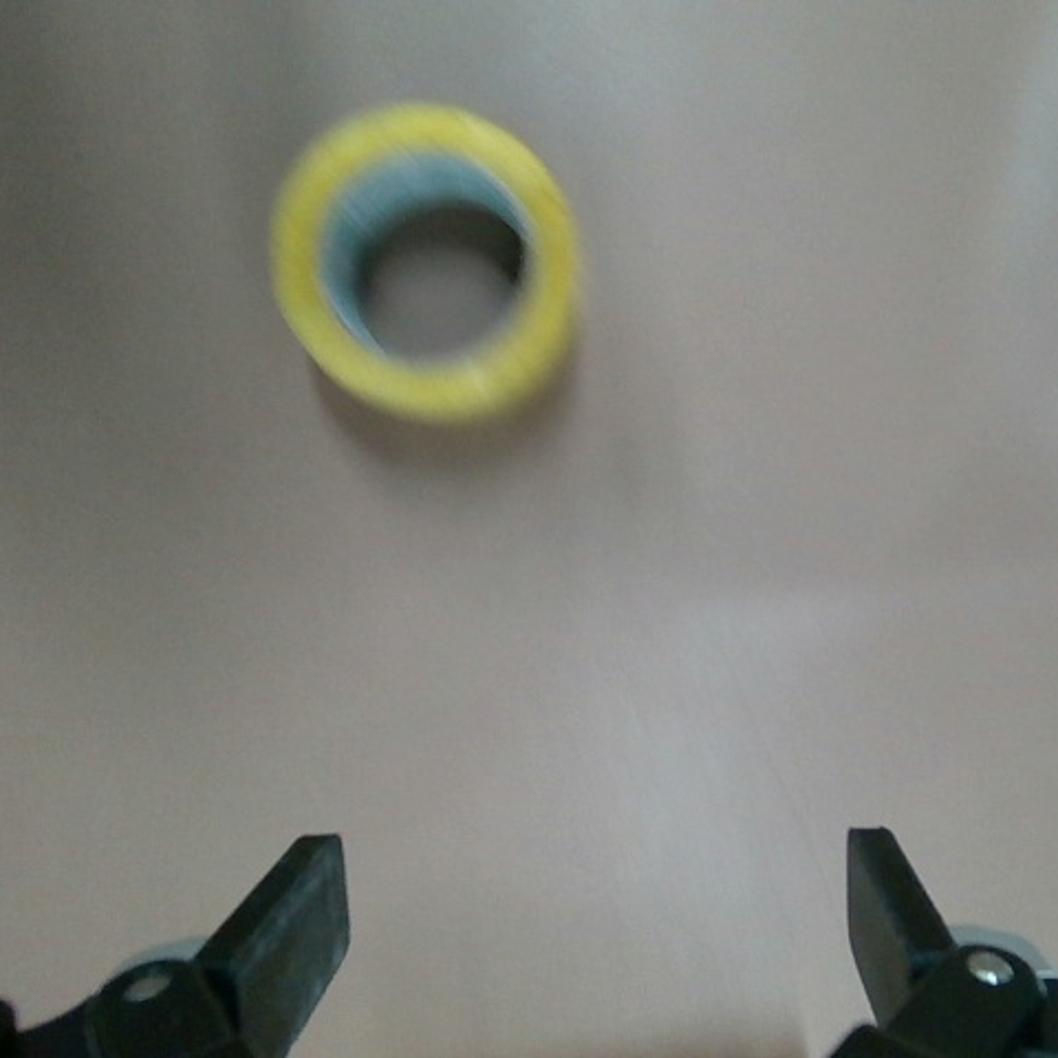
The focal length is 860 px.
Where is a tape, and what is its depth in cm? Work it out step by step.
Position in the image: (397, 164)
Edge pixels: (424, 106), (424, 419)
Size in the image = 419 − 106 = 313 px
Real size ≈ 12.1 cm
Depth = focal length × real size ÷ size in the image = 860 × 12.1 ÷ 313 = 33.2 cm
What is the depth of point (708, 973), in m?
0.378
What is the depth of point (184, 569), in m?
0.348
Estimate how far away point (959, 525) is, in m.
0.377
